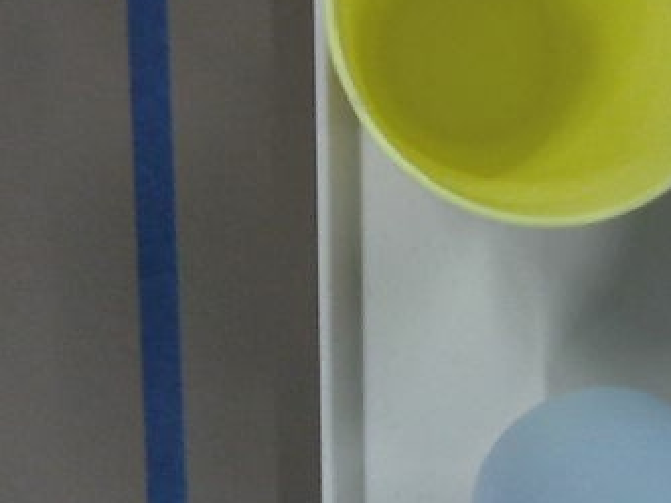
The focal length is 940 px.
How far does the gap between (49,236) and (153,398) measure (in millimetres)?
48

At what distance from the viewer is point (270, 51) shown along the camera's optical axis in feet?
0.787

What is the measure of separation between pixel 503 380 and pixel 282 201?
0.074m

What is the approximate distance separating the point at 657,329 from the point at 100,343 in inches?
5.72

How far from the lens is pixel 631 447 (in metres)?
0.186

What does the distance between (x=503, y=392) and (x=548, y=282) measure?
0.031 m

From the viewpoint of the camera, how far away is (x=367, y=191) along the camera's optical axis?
241 mm

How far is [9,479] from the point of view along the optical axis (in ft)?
0.815

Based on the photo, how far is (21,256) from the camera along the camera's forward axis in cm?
24.3

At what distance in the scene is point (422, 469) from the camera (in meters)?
0.248

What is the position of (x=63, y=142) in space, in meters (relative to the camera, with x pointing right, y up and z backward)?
(-0.067, 0.027, -0.241)

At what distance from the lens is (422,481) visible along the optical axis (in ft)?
0.816

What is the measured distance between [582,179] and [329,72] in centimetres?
7.7

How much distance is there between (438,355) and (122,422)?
3.23 inches

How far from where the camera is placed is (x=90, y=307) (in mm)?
244

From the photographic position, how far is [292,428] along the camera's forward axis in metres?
0.249

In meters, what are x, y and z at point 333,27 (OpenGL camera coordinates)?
(0.000, 0.037, -0.155)

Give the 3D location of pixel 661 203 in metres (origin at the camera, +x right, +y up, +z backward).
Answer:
(0.087, 0.013, -0.244)
